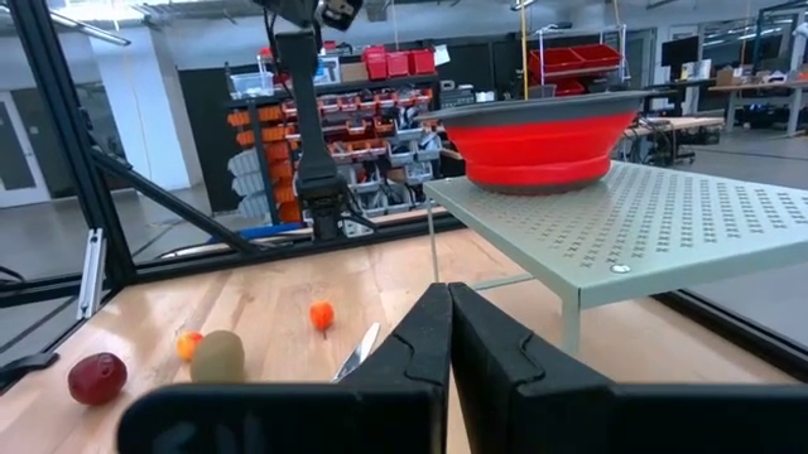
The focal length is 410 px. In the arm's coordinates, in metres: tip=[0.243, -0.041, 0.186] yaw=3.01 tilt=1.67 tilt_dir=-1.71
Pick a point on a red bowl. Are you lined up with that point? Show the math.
Red bowl: at (534, 144)
Where the gripper would land, going straight down: below the picture
Gap right in the picture ≈ 0.099 m
Gap up in the picture ≈ 0.246 m
Picture right, in the arm's axes = (cos(yaw), sin(yaw)) = (cos(3.01), sin(3.01)) = (-0.991, 0.131)
Picture up, in the arm's axes = (-sin(yaw), cos(yaw)) = (-0.131, -0.991)
Move = gap right * picture right + gap up * picture up = 0.099 * (-0.991, 0.131) + 0.246 * (-0.131, -0.991) = (-0.130, -0.231) m
New position = tip + move = (0.243, -0.041) + (-0.130, -0.231) = (0.113, -0.272) m
Distance to move = sqrt((-0.130)^2 + (-0.231)^2) = 0.265 m
Lined up (within 0.02 m)? 0.265 >= 0.02, so no
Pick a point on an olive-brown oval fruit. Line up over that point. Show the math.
Olive-brown oval fruit: at (217, 361)
Where the gripper would land, going straight down: below the picture
Gap right in the picture ≈ -0.208 m
Gap up in the picture ≈ 0.234 m
Picture right, in the arm's axes = (cos(yaw), sin(yaw)) = (cos(3.01), sin(3.01)) = (-0.991, 0.131)
Picture up, in the arm's axes = (-sin(yaw), cos(yaw)) = (-0.131, -0.991)
Move = gap right * picture right + gap up * picture up = -0.208 * (-0.991, 0.131) + 0.234 * (-0.131, -0.991) = (0.175, -0.259) m
New position = tip + move = (0.243, -0.041) + (0.175, -0.259) = (0.418, -0.300) m
Distance to move = sqrt(0.175^2 + (-0.259)^2) = 0.313 m
Already lined up (within 0.02 m)? 0.313 >= 0.02, so no
